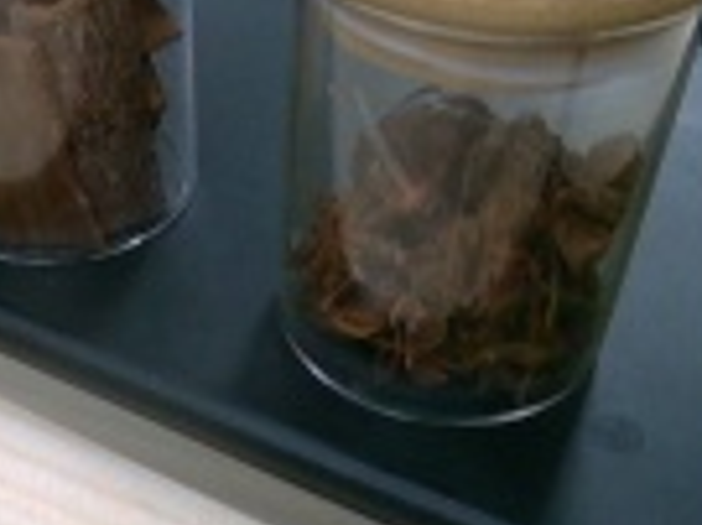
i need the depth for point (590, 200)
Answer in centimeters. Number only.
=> 19.1
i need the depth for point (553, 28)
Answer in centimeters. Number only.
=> 16.4
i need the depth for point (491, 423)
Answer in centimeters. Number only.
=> 21.7
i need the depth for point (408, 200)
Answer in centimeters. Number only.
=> 18.9
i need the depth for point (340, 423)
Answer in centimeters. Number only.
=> 21.4
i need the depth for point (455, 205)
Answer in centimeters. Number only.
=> 18.7
